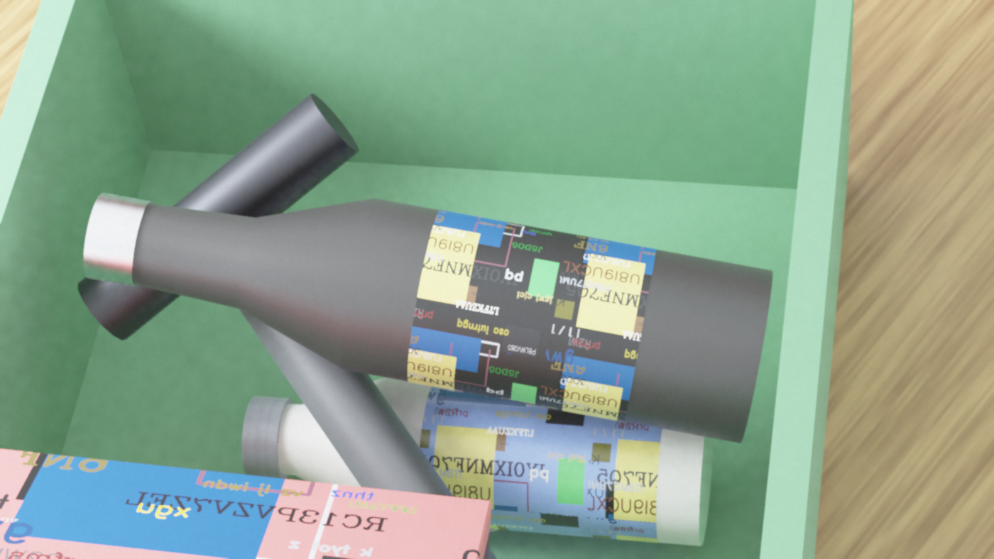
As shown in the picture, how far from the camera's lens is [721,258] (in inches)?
38.92

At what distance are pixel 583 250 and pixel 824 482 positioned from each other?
0.151 metres

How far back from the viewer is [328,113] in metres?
0.899

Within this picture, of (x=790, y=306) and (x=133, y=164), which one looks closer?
(x=790, y=306)

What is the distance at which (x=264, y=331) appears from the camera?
88.4 cm

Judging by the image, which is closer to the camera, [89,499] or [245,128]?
[89,499]

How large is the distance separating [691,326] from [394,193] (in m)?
0.226

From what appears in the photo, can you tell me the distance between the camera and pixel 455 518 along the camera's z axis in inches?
31.79

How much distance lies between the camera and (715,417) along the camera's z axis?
83.8cm

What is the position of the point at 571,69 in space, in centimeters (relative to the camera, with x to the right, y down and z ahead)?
(2.9, -8.1, 96.8)

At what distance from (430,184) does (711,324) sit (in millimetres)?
224

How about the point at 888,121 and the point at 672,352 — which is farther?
the point at 888,121

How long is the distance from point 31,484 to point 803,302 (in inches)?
10.18

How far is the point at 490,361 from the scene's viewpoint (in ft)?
2.747

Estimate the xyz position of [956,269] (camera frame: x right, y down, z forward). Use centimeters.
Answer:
(17.9, -0.4, 98.0)

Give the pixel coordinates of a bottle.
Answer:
(515,462)

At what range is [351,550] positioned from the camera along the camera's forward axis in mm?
789

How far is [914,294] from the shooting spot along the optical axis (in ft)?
3.199
